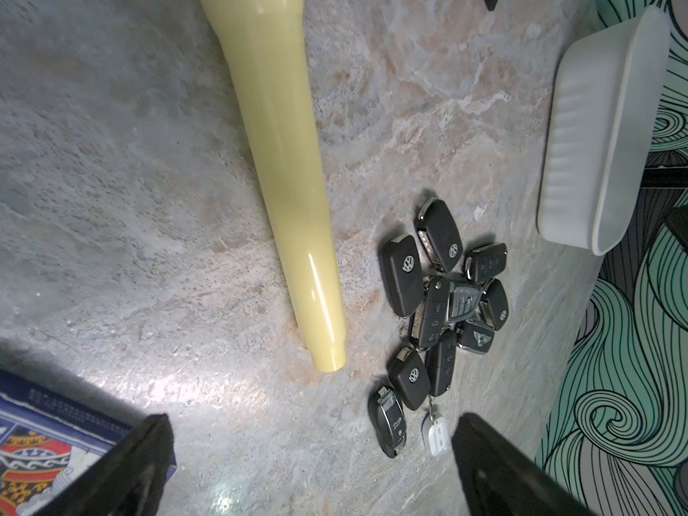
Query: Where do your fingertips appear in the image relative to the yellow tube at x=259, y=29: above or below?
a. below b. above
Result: a
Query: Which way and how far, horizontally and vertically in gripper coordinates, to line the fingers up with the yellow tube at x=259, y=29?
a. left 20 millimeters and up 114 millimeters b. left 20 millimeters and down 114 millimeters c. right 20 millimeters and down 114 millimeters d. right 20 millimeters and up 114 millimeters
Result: a
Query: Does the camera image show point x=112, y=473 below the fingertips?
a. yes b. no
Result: a
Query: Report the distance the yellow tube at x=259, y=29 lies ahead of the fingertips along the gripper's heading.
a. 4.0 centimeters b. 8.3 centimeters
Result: b
